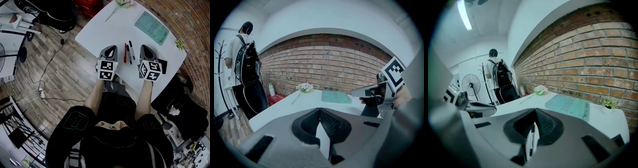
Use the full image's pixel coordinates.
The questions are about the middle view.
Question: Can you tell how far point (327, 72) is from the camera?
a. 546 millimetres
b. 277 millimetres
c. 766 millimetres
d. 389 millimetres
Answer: a

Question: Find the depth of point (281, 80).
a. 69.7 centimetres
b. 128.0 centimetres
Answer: a

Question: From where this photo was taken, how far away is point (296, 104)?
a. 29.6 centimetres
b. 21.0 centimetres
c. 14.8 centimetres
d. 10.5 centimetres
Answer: a

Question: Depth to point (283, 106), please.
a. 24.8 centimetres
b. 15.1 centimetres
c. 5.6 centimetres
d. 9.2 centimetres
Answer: a

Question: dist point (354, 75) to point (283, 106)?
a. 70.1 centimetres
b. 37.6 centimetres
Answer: a

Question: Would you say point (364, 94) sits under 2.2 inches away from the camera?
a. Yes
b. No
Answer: b

